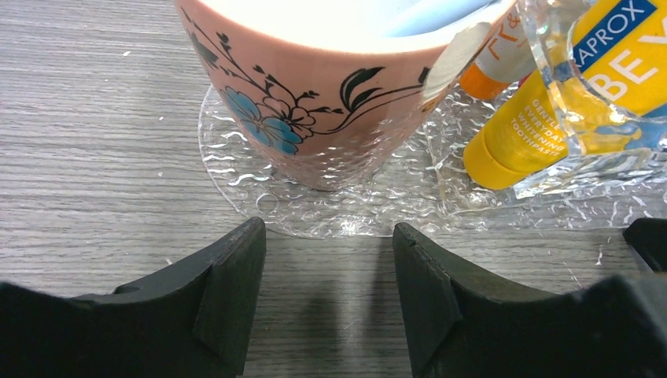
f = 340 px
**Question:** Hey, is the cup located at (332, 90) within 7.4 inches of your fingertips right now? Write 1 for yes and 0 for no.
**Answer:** 1

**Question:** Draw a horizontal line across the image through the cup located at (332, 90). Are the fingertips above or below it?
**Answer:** below

